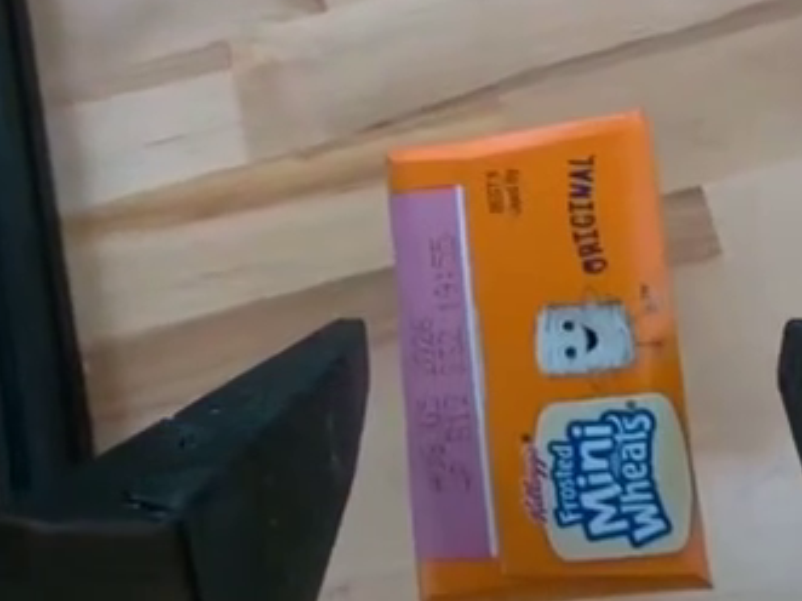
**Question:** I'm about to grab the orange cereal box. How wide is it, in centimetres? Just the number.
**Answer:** 4.1

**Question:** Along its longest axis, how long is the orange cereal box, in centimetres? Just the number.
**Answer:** 6.9

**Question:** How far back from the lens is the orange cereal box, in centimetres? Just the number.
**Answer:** 11.5

